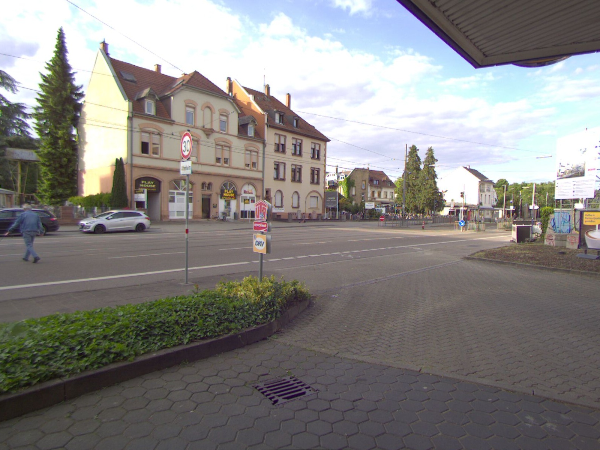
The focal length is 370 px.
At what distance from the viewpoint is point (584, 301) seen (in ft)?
21.2

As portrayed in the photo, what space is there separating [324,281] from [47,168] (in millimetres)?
41369

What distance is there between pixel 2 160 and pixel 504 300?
248ft

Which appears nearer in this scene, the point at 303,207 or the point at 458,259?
the point at 458,259

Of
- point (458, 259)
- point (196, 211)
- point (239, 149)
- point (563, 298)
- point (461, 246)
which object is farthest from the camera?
point (239, 149)

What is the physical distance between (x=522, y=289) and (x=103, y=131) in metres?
38.0

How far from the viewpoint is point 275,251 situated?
579 inches

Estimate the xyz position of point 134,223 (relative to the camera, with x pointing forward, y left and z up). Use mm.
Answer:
(26009, 11534, 105)

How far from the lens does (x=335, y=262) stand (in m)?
12.6

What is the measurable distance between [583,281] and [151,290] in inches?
379

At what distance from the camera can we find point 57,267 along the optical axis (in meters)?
10.2

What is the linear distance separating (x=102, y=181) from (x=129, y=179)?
513 cm

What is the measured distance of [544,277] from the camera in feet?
29.4

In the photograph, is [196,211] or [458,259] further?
[196,211]

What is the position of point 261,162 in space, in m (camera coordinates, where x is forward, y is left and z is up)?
(44.53, 4.58, 7.20)

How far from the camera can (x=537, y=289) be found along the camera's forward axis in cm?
759

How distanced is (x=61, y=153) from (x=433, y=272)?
4269 cm

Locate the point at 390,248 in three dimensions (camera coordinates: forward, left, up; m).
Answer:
(17.47, -4.30, -1.05)

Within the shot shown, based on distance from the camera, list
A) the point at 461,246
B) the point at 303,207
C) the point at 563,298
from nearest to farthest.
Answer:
the point at 563,298 < the point at 461,246 < the point at 303,207

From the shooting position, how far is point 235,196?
42180 mm

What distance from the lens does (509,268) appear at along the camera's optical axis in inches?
421

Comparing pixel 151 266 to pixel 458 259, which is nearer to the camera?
pixel 151 266

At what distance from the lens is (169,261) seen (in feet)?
38.2
